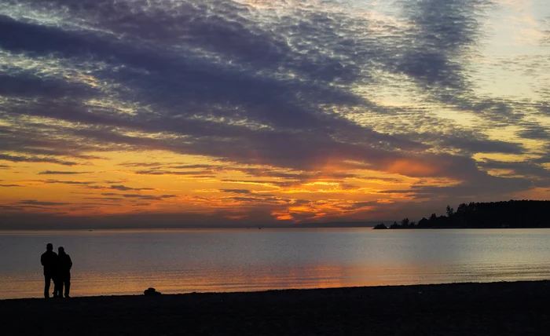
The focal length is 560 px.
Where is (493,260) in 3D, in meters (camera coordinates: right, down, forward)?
(27.60, 11.69, 70.50)

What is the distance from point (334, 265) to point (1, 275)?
34.1 meters

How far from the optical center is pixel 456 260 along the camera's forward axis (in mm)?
71750

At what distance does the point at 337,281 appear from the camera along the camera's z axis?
44.3m

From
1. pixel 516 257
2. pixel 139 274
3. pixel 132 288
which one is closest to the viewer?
pixel 132 288

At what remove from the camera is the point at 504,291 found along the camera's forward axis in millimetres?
23953

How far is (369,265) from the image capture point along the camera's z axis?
62.5m

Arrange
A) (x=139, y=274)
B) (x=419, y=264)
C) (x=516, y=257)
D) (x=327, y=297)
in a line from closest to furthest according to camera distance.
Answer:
(x=327, y=297), (x=139, y=274), (x=419, y=264), (x=516, y=257)

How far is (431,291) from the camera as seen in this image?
79.3 ft

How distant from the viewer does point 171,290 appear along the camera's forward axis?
3809 centimetres

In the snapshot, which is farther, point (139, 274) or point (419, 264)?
point (419, 264)

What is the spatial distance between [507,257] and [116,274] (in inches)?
2147

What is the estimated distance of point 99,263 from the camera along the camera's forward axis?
228 feet

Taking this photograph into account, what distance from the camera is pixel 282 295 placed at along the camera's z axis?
23.5 m

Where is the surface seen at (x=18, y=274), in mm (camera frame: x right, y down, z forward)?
(-24500, 10168, 53188)

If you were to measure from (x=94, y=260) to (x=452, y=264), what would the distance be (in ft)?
155

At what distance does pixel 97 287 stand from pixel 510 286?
2846cm

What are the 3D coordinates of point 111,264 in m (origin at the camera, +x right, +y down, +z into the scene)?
(-19.47, 11.59, 66.50)

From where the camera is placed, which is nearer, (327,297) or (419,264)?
(327,297)

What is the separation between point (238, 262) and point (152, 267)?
1196 centimetres

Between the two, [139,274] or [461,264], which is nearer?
[139,274]

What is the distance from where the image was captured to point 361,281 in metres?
43.5

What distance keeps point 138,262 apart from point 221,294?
163 feet
